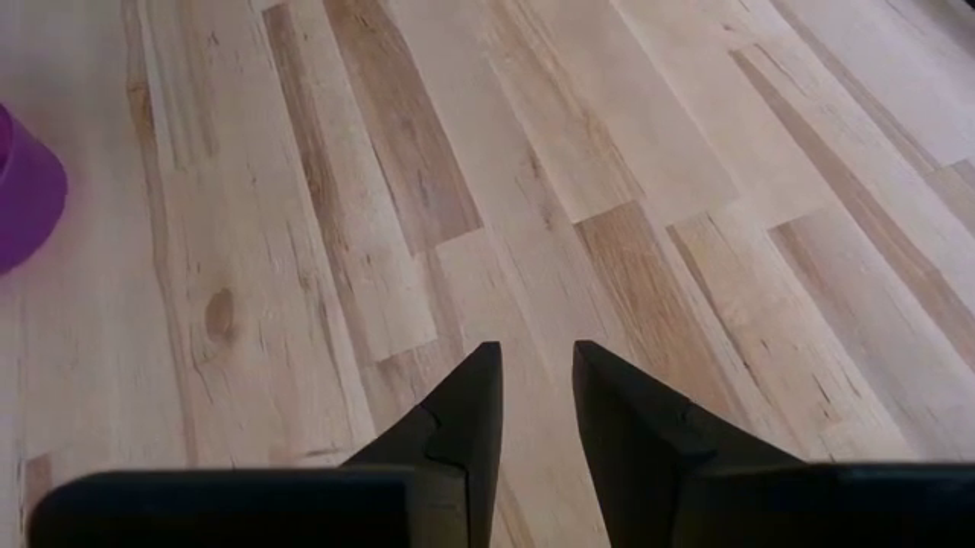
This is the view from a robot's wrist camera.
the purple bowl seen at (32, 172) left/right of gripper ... left
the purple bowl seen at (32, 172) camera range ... 0.29 m
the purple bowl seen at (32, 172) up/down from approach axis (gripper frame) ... 0.01 m up
